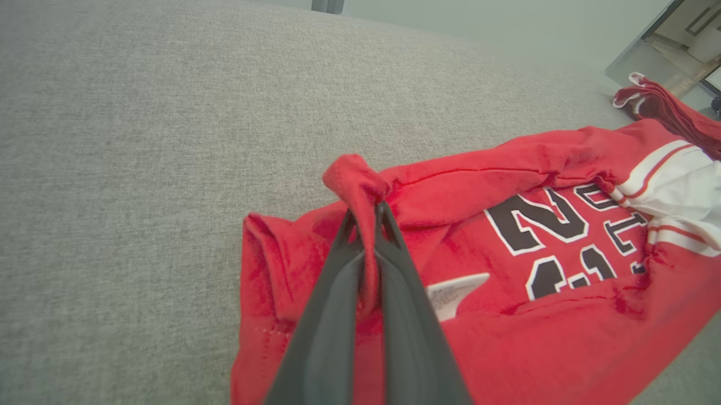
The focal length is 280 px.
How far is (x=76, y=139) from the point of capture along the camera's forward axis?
123 millimetres

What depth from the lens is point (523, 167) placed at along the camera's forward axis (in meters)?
0.176

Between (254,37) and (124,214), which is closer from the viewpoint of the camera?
(124,214)

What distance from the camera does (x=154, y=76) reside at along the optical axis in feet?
0.511

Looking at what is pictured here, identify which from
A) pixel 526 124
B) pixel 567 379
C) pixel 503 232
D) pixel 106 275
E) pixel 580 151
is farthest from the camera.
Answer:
pixel 526 124

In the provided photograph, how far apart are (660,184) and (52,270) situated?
0.350m

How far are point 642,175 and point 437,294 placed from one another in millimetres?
198

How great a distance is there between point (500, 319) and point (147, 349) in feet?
0.474

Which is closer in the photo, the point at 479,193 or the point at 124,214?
the point at 124,214

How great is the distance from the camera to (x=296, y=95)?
0.178 meters

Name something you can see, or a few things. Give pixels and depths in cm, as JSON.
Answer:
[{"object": "jersey", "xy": [564, 337], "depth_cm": 13.2}]

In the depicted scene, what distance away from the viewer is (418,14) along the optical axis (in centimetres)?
62.2

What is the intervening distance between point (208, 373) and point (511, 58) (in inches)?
15.61

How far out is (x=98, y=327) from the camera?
0.297ft

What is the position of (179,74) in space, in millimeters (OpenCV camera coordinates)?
(-108, -75, 162)

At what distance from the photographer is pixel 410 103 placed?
207 millimetres

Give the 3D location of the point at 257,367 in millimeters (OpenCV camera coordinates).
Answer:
(-36, 59, 96)

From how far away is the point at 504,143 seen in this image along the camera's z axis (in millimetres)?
200
